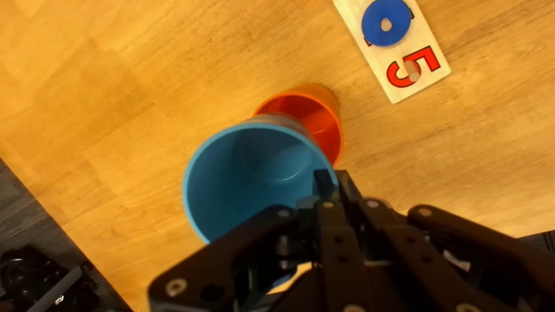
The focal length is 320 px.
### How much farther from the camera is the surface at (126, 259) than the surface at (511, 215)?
0.192 m

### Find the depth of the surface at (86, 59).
0.367 m

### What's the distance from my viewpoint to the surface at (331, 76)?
0.305 m

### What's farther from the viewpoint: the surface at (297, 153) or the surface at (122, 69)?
The surface at (122, 69)

